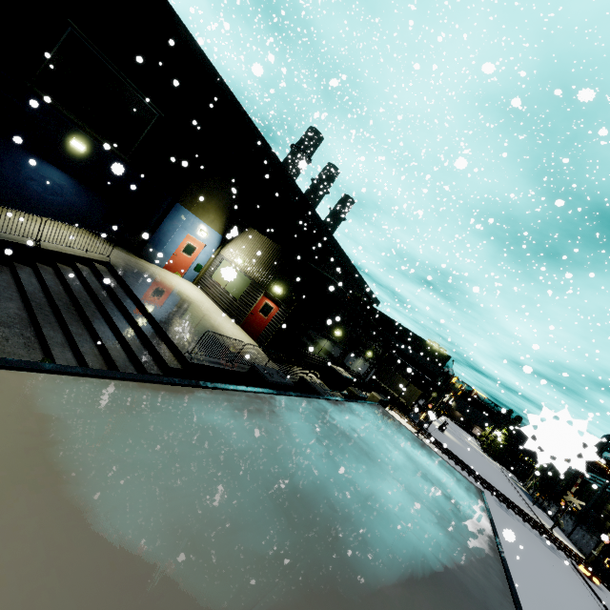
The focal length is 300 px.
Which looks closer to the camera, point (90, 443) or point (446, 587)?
point (90, 443)

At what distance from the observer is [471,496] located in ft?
17.2

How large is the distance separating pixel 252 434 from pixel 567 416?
189cm

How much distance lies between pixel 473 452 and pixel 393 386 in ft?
129

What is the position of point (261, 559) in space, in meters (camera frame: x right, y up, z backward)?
(-0.19, -1.11, -1.33)

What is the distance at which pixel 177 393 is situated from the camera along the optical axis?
207 cm

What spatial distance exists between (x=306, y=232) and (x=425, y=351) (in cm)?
3280

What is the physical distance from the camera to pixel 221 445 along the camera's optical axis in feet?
6.13

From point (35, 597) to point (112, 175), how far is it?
16.5m

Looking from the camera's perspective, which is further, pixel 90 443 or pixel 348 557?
pixel 348 557

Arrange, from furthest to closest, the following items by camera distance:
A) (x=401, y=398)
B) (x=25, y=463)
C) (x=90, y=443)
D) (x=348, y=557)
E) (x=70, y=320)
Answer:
1. (x=401, y=398)
2. (x=70, y=320)
3. (x=348, y=557)
4. (x=90, y=443)
5. (x=25, y=463)

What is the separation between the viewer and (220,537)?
1294mm

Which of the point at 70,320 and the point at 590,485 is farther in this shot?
the point at 590,485

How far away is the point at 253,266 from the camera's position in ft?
58.4

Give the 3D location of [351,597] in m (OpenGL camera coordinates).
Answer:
(0.22, -1.41, -1.47)

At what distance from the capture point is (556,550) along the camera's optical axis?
28562 mm

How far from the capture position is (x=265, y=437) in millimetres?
2314

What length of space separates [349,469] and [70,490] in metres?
2.32

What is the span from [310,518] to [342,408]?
3051mm

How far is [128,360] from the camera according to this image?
8.27 m

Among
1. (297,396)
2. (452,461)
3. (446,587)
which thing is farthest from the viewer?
(452,461)

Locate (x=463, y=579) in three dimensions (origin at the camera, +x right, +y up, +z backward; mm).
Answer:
(1242, -2144, -2387)

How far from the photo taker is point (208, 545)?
1222 mm
